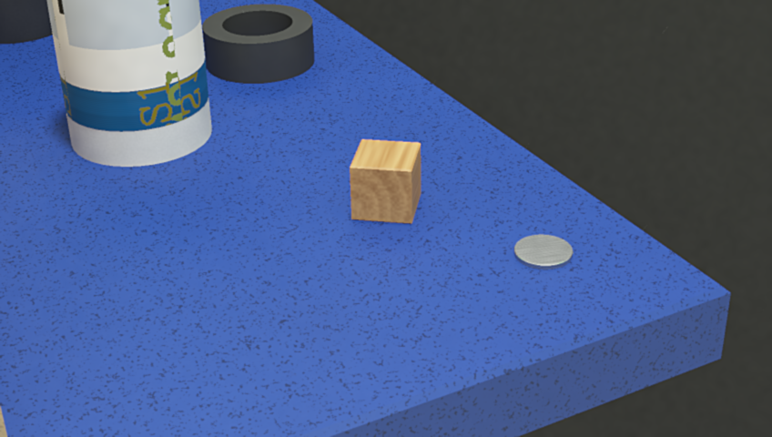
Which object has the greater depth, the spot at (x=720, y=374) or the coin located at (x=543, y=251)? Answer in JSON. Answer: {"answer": "spot at (x=720, y=374)"}
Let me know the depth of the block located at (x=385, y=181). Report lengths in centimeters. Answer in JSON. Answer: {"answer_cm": 41.2}
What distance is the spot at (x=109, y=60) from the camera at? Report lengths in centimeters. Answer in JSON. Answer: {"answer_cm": 43.9}
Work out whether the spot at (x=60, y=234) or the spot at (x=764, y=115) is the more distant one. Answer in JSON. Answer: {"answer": "spot at (x=764, y=115)"}
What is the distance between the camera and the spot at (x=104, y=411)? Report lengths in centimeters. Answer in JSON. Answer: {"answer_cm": 33.3}
